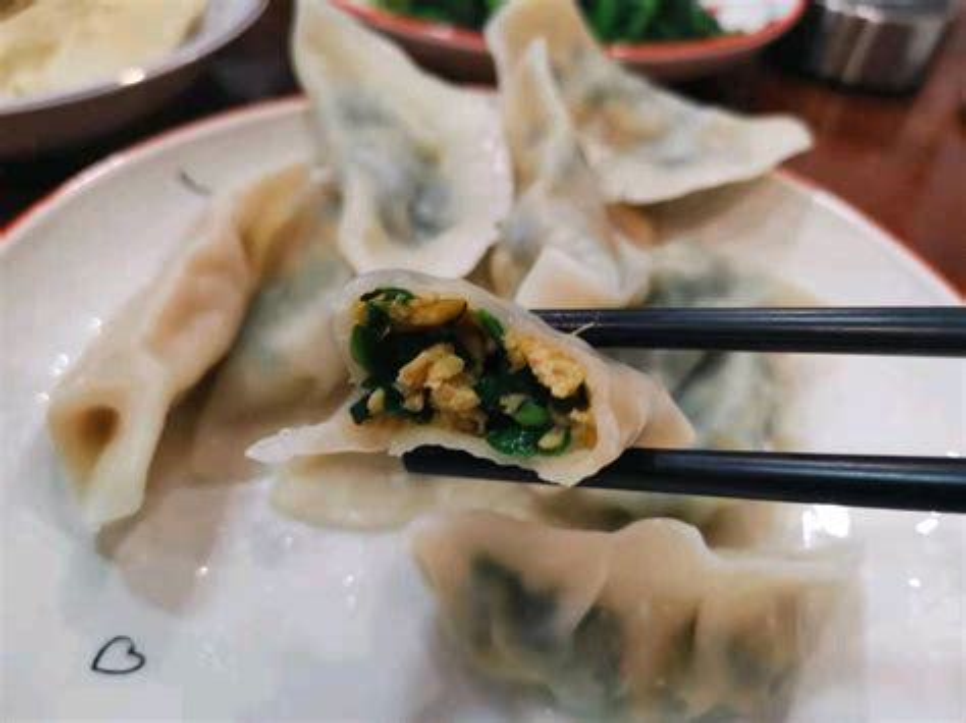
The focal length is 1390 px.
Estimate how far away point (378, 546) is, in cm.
25.0
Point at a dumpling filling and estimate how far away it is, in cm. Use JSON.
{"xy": [467, 375], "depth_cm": 20.4}
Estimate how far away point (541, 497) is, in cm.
25.8
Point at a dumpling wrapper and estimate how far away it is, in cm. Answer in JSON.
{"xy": [604, 385], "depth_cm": 20.4}
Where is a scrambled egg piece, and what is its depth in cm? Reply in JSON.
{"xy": [437, 381], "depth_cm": 20.0}
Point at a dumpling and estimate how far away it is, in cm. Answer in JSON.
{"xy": [477, 385], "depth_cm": 20.3}
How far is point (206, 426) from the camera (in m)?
0.264
